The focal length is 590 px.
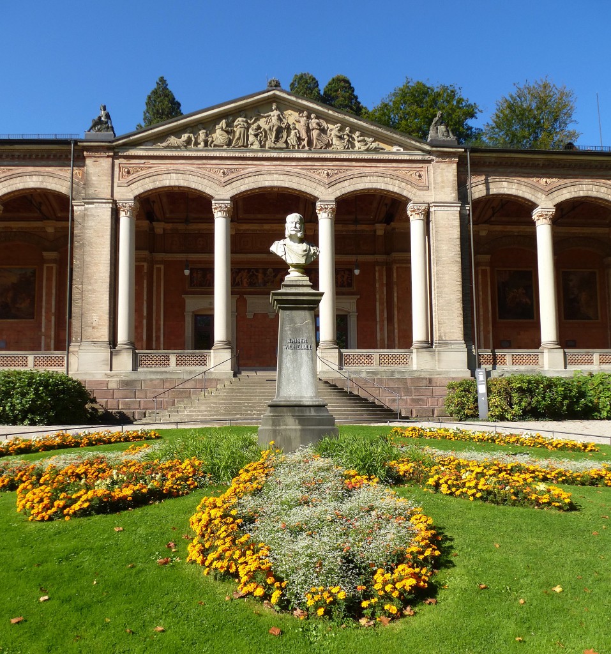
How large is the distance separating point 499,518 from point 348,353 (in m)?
16.4

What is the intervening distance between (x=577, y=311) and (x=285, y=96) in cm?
1931

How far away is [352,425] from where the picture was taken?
663 inches

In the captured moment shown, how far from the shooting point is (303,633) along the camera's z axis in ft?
15.4

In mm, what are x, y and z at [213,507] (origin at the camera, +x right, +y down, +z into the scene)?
(-1027, 2014, 6617)

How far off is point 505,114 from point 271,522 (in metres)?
42.4

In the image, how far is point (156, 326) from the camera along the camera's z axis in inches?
1177

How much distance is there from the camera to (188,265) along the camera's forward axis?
29.3m

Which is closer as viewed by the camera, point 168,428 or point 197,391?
point 168,428

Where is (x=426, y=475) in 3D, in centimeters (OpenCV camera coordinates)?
(176, 215, 858)

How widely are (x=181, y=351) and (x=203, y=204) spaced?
9915mm

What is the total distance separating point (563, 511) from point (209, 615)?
15.3 ft

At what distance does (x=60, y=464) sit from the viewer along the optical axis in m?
9.67

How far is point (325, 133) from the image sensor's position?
81.4 feet

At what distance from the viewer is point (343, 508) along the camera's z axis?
6.38 meters

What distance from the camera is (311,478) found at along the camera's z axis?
24.2 feet

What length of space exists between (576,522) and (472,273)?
740 inches

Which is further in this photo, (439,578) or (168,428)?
(168,428)

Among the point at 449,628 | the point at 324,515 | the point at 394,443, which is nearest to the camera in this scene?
the point at 449,628

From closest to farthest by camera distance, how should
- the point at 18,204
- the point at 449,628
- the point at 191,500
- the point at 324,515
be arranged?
the point at 449,628 < the point at 324,515 < the point at 191,500 < the point at 18,204

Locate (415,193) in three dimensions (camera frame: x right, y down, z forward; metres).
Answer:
(4.62, -5.59, 24.78)

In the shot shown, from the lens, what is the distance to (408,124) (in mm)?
40062

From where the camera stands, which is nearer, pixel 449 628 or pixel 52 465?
pixel 449 628
